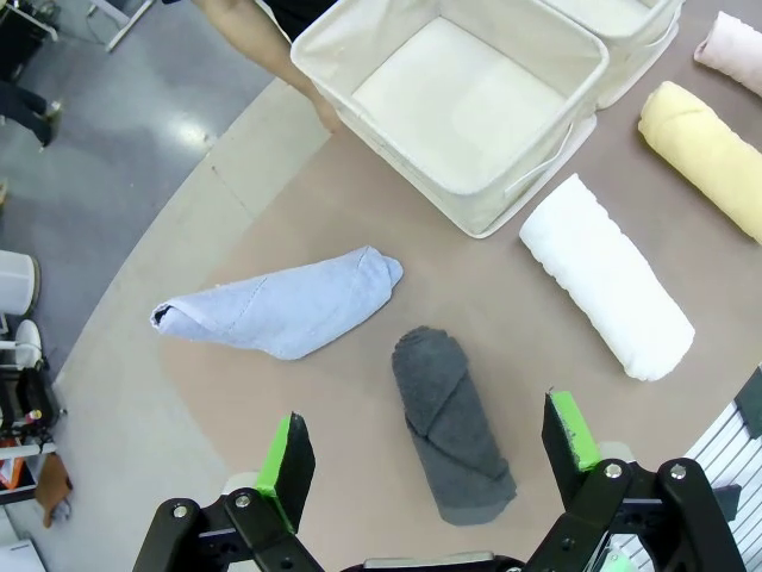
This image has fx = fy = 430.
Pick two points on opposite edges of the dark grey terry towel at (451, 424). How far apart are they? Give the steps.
Actual size ~ 7.6 cm
Opposite edges: (413, 439), (484, 413)
Apparent size = sqrt((484 - 413)**2 + (439 - 413)**2) = 76 px
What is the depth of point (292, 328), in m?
0.448
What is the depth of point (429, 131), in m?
0.507
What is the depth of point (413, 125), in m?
0.514
